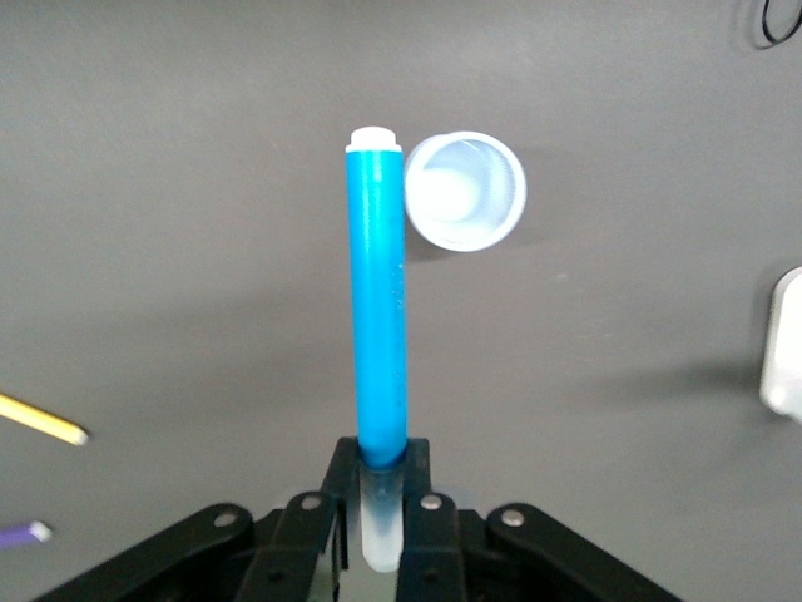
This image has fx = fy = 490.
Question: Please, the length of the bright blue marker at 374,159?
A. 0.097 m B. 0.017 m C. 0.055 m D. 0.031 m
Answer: A

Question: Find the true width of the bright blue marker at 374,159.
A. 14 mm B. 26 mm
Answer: A

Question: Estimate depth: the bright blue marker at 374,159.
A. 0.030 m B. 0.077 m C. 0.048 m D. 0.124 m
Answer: D

